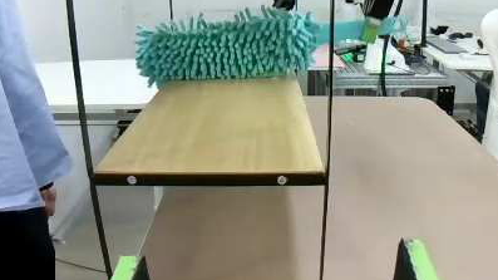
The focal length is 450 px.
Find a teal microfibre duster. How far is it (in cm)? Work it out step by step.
Position in the image: (274, 43)
Opposite edges: (137, 51), (316, 39)
Size in the image = sqrt((316 - 137)**2 + (51 - 39)**2) = 179 px
Real size ~ 27.1 cm
Distance = focal length * real size / size in the image = 450 * 27.1 / 179 = 68.1 cm
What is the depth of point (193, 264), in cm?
51.4
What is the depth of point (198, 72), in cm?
68.0
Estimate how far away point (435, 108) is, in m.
1.048
